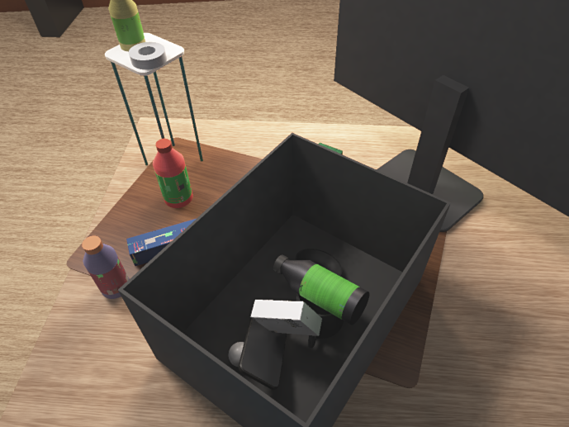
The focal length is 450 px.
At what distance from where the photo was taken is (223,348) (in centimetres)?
76.5

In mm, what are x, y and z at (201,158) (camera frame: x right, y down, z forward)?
(-198, -131, 1078)

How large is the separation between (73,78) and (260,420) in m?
2.481

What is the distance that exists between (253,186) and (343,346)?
31.4 cm

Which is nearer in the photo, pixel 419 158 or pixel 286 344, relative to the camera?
pixel 286 344

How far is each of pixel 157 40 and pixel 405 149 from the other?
0.622m

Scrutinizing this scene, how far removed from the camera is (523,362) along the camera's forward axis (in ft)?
2.441

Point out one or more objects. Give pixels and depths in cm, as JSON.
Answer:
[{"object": "box", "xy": [286, 317], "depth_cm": 65.8}, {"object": "bottle", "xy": [104, 267], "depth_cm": 76.8}, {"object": "phone", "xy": [263, 354], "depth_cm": 70.0}, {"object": "monitor", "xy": [492, 75], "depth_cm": 74.2}]

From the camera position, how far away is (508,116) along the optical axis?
757 mm

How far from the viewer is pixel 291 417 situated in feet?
1.585

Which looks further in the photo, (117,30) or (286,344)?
(117,30)

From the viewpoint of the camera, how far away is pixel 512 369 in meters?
0.737

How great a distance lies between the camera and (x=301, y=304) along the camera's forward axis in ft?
2.162

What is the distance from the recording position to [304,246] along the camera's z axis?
35.66 inches

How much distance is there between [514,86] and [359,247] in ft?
1.290

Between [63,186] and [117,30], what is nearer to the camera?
[117,30]

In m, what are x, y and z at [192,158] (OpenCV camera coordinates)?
(-0.222, -0.132, 1.090)

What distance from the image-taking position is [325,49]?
2704 mm
